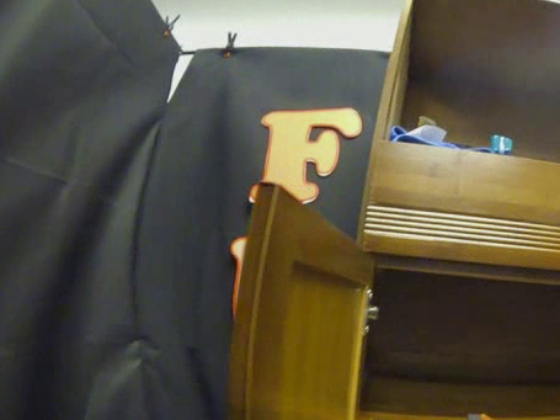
From this vantage point, how far off is the surface at x=449, y=36?
=> about 0.750 m
Identify whichever of the surface at x=362, y=165 and the surface at x=438, y=63 lies farther from the camera.
=> the surface at x=362, y=165
I need to know which of the surface at x=328, y=28 and the surface at x=213, y=208 is farther from the camera.
=> the surface at x=328, y=28
does the surface at x=262, y=340 sit closer to the lens than the surface at x=340, y=155 does
=> yep
So how far is the surface at x=438, y=63 from the surface at x=362, y=165?
=> about 0.353 m
